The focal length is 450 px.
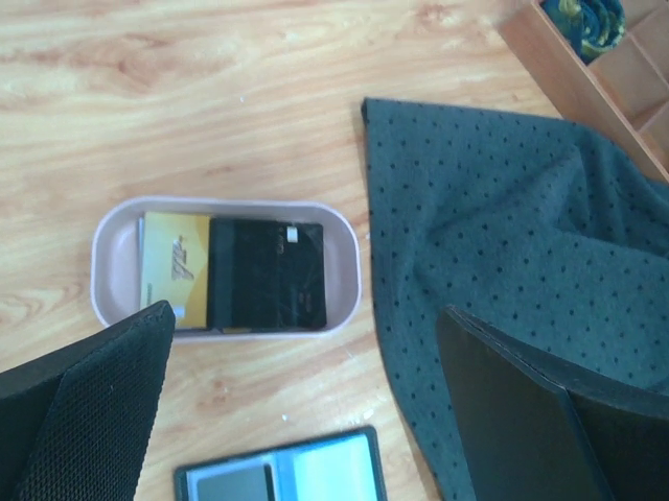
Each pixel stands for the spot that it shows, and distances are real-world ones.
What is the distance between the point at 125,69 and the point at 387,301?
0.29 m

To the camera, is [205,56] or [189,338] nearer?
[189,338]

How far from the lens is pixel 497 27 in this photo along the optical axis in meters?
0.51

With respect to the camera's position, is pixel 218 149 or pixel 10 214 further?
pixel 218 149

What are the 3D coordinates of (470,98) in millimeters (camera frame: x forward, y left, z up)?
(475, -140, 157)

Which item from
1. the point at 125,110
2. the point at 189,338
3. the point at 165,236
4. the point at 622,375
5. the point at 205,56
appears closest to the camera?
the point at 189,338

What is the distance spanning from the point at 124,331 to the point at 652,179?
53.1 centimetres

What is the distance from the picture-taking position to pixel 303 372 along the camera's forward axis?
1.186 ft

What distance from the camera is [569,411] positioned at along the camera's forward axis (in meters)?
0.08

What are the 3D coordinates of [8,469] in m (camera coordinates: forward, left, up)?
(0.065, 0.050, -0.033)

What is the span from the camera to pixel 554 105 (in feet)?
1.68

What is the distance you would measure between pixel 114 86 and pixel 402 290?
0.29 meters

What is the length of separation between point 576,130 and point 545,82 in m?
0.07

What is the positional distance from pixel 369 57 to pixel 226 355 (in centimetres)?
31.1

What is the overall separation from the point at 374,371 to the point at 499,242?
149mm

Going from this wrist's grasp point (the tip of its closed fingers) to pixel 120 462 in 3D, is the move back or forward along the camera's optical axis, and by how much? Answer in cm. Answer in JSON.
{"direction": "back", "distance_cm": 4.4}

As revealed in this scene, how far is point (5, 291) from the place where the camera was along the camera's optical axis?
303 millimetres

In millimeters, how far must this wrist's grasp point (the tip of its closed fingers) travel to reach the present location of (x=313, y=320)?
211

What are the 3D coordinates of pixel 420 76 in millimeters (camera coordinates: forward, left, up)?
(460, -86, 175)

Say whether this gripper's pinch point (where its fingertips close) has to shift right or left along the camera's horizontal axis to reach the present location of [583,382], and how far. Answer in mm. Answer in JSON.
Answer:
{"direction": "right", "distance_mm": 56}

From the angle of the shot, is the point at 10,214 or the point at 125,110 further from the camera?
the point at 125,110

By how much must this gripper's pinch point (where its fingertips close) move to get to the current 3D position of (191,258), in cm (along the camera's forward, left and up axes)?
(18.5, 9.8, 1.4)

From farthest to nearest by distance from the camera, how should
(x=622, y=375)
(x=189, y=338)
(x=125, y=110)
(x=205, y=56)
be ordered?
(x=622, y=375) > (x=205, y=56) > (x=125, y=110) > (x=189, y=338)

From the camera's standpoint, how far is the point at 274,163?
390 millimetres

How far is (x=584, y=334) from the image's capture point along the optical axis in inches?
15.69

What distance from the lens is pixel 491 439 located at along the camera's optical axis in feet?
0.35

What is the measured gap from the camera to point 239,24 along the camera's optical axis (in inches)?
15.98
